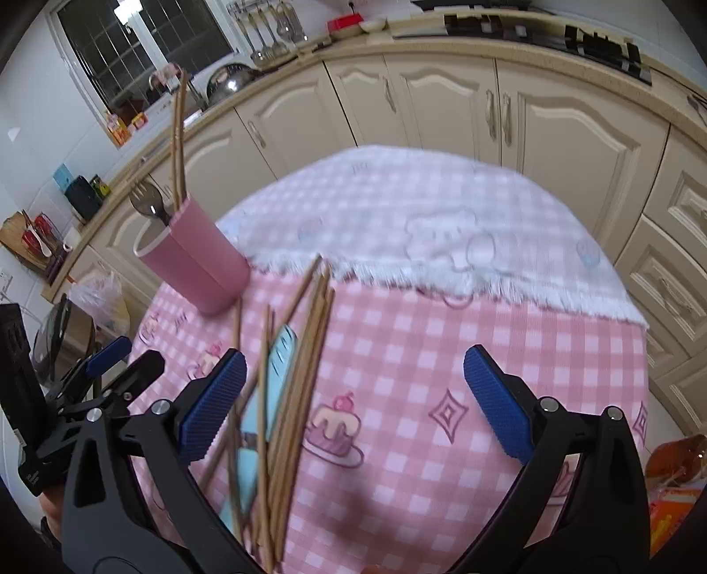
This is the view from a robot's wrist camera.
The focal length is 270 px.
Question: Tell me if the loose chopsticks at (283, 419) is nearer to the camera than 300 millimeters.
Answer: Yes

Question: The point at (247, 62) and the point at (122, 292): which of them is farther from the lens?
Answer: The point at (247, 62)

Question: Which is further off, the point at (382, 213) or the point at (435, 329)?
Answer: The point at (382, 213)

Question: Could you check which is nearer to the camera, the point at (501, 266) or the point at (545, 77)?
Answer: The point at (501, 266)

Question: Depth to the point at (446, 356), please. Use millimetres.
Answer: Around 170 millimeters

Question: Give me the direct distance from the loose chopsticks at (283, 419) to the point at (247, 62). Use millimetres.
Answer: Around 1749 millimeters

